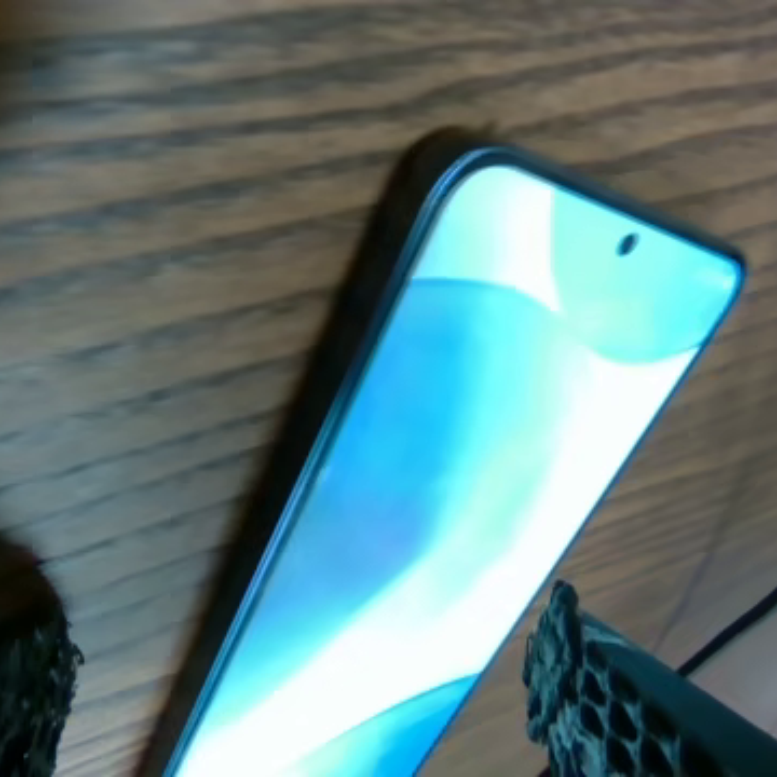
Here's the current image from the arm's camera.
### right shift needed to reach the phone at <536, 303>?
Yes.

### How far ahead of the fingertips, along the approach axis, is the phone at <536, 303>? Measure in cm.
Approx. 2.2 cm.

